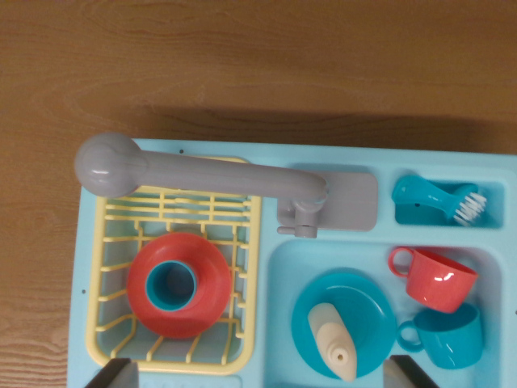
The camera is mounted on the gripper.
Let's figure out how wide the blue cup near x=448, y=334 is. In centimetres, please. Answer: 5.1
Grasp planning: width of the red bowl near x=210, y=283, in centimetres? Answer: 9.8
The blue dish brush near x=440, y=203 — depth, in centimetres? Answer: 43.7
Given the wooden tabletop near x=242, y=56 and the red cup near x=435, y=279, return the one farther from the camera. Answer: wooden tabletop
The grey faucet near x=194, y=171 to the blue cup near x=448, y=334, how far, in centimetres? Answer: 28.8
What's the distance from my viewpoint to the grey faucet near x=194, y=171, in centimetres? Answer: 24.9
